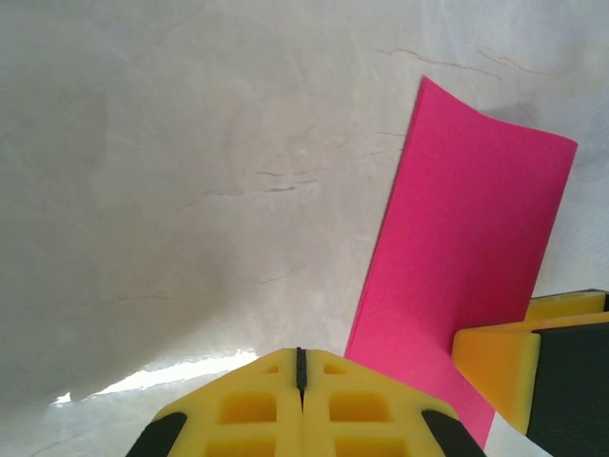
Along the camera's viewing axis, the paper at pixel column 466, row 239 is 164 mm out.
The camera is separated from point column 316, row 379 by 74 mm.
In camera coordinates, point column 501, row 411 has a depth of 134 mm.
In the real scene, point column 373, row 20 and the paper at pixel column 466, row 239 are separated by 99 mm, point to point.
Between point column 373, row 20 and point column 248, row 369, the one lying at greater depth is point column 373, row 20.
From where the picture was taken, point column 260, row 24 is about 93 mm away.
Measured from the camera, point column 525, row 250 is 188 mm away.
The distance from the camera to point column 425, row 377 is 165 mm.
